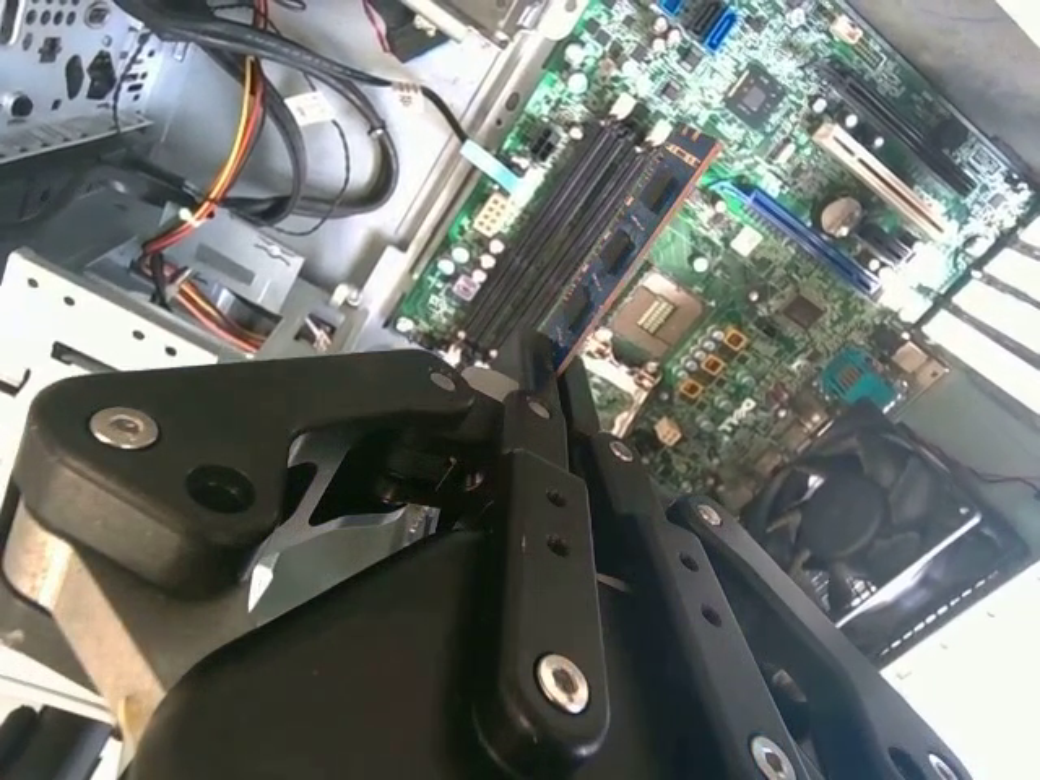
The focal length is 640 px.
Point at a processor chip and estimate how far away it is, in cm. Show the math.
Location: (756, 96)
Edges: (738, 82), (774, 113)
Apparent span = sqrt((774 - 738)**2 + (113 - 82)**2) = 48 px
Actual span ~ 2.3 cm
Depth = focal length * actual span / apparent span = 640 * 2.3 / 48 = 30.7 cm
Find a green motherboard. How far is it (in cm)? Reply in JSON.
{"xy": [847, 202], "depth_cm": 31.9}
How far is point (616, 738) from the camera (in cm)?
6.5
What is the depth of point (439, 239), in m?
0.332
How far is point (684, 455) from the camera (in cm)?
40.0
